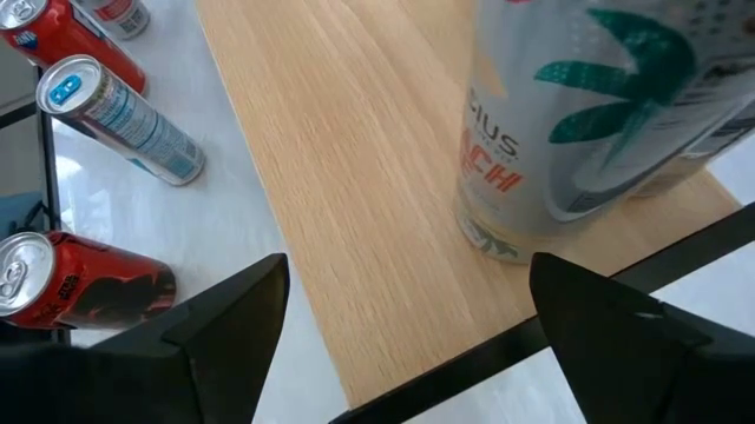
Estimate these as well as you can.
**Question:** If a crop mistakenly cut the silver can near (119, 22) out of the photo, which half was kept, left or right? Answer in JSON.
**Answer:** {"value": "right"}

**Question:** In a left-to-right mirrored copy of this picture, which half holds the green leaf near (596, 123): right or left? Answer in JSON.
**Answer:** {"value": "left"}

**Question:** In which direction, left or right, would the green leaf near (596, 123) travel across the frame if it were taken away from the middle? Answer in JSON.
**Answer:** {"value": "right"}

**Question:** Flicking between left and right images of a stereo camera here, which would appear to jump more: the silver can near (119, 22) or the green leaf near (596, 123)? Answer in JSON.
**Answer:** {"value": "the green leaf"}

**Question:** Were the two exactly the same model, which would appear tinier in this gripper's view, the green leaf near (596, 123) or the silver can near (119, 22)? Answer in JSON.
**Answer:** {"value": "the silver can"}

